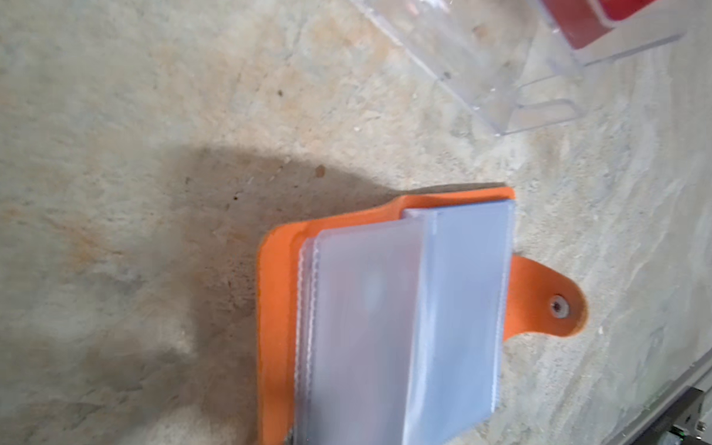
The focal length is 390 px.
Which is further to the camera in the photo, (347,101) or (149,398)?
(347,101)

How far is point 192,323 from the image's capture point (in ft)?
0.339

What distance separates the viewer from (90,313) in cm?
8.7

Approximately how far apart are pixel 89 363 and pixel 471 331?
14.1cm

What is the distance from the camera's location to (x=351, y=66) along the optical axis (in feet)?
0.418

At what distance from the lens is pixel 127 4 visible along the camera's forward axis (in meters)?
0.087

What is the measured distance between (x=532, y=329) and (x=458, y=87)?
11.3 centimetres

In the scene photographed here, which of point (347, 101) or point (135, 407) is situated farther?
point (347, 101)

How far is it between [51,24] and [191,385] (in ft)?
0.290

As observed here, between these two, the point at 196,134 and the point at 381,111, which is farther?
the point at 381,111

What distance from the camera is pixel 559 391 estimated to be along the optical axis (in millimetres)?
260

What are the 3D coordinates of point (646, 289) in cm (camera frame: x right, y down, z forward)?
(22.1, 5.0, 32.9)

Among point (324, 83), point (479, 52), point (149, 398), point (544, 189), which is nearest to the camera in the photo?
point (149, 398)

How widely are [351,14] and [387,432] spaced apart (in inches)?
5.22

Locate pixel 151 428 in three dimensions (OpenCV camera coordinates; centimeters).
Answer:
(-5.7, 5.3, 9.9)

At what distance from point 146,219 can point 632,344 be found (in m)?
0.366

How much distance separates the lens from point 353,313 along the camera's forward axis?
4.86 inches

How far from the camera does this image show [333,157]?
12.7 cm

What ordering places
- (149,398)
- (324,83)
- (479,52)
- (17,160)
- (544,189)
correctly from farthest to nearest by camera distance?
(544,189)
(479,52)
(324,83)
(149,398)
(17,160)

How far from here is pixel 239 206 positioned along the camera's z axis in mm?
108

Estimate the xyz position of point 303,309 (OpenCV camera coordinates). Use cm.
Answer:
(-1.6, 2.4, 11.3)

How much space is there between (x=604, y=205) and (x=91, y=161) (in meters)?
0.272

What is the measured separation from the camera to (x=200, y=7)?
97mm
